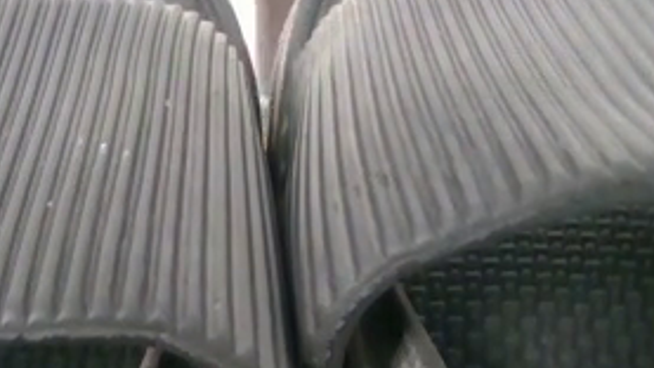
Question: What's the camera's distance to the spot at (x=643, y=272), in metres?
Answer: roughly 0.115 m

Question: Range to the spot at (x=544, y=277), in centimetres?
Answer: roughly 11.3 cm

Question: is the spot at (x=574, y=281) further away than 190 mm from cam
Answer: no

